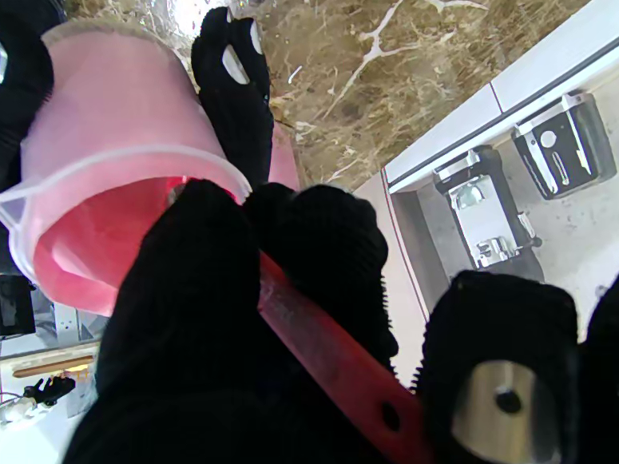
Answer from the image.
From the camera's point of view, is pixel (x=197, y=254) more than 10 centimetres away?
No

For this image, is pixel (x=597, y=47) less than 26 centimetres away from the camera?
No

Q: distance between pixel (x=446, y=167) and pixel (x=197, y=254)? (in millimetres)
Roughly 677 millimetres

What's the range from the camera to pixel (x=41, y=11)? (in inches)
Roughly 10.6 inches

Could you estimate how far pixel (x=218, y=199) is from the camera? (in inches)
Roughly 3.4 inches

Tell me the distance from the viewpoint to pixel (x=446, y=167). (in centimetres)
Roughly 69.8 centimetres

